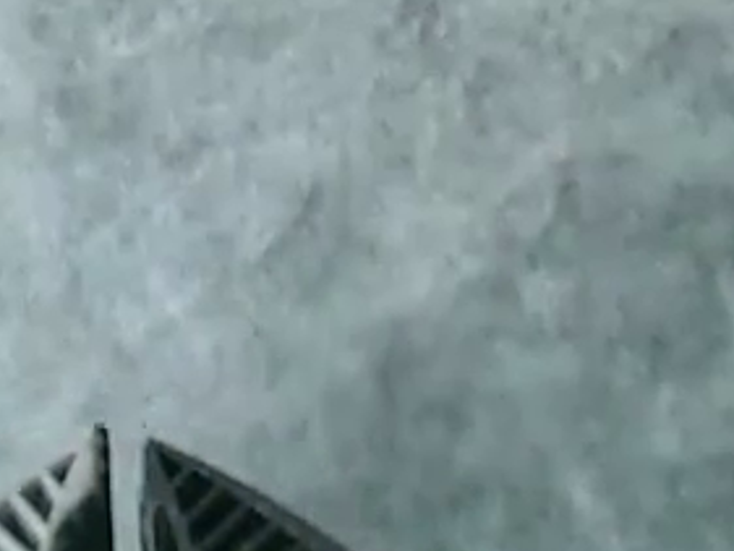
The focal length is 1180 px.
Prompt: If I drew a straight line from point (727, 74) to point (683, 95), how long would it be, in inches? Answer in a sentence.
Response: The real-world distance between point (727, 74) and point (683, 95) is approximately 0.3 in.

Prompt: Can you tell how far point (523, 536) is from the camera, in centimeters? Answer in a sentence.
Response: The range from the camera to point (523, 536) is 17.2 cm.

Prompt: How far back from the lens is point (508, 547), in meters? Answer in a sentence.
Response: The z-distance from the camera to point (508, 547) is 0.171 m.

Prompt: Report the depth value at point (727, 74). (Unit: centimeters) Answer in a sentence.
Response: The distance from the camera to point (727, 74) is 20.0 cm.

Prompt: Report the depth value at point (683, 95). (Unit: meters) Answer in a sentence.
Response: The camera is separated from point (683, 95) by 0.200 m.

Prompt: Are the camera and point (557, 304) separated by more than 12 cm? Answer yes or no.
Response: Yes

